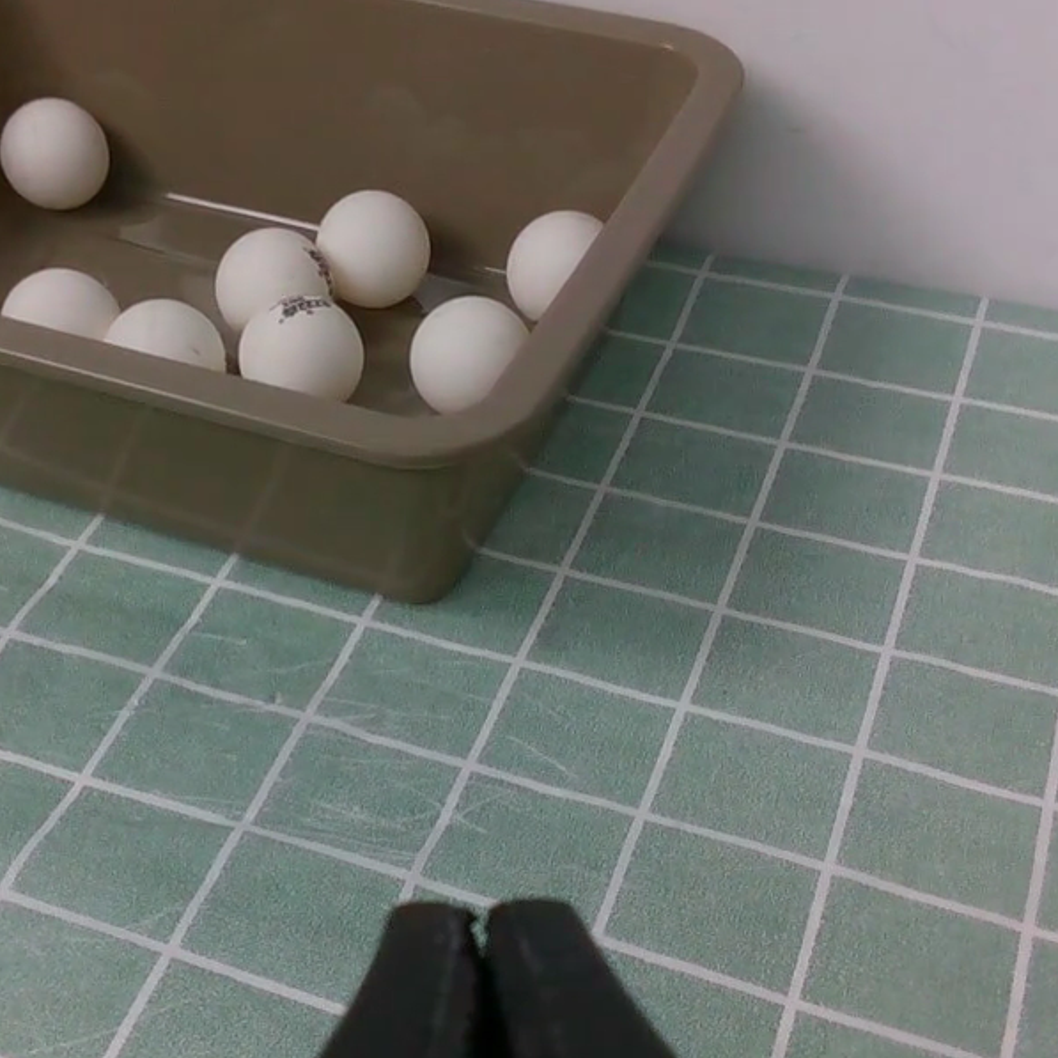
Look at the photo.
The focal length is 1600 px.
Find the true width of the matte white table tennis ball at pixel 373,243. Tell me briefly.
About 1.4 in, judging by the image.
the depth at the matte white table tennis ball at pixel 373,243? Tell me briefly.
Its depth is about 21.3 in.
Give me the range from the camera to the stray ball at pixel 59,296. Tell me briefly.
20.0 in, roughly.
